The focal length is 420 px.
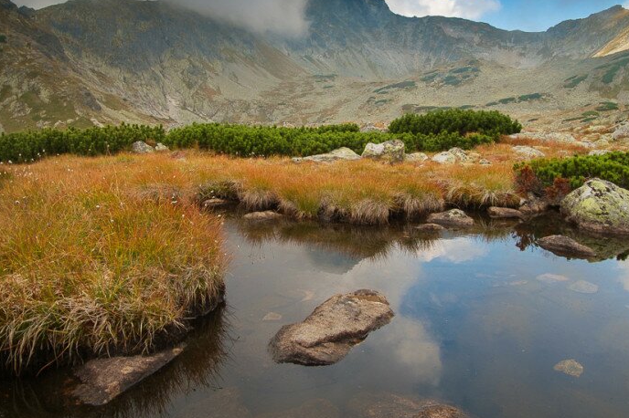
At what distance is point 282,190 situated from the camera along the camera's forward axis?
17104 mm

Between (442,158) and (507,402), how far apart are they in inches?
802

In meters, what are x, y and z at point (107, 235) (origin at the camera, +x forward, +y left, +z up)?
(8.46, 4.06, -0.49)

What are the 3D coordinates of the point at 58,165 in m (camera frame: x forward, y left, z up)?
(20.08, 12.04, 2.10)

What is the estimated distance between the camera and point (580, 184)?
56.6ft

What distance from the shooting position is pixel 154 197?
52.5 feet

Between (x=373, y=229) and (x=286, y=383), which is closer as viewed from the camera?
(x=286, y=383)

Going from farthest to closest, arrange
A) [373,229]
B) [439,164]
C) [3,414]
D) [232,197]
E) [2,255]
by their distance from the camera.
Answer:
[439,164]
[232,197]
[373,229]
[2,255]
[3,414]

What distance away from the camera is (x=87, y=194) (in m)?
11.1

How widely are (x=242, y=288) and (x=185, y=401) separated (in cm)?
391

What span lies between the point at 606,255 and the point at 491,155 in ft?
48.1

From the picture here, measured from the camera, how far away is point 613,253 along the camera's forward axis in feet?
41.3

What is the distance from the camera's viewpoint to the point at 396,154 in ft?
85.1

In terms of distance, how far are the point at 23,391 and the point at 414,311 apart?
687 centimetres

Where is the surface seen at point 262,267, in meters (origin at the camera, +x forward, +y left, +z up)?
(11.43, 1.36, -1.53)

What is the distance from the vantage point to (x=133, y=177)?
1625 centimetres

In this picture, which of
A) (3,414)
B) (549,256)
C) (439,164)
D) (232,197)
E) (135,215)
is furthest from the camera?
(439,164)

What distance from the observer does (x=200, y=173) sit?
18.9 meters

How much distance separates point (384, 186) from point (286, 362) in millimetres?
10481

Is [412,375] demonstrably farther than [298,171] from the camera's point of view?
No

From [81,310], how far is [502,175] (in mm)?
17321

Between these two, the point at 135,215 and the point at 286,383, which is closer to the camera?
the point at 286,383

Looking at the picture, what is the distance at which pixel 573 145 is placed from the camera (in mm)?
33014
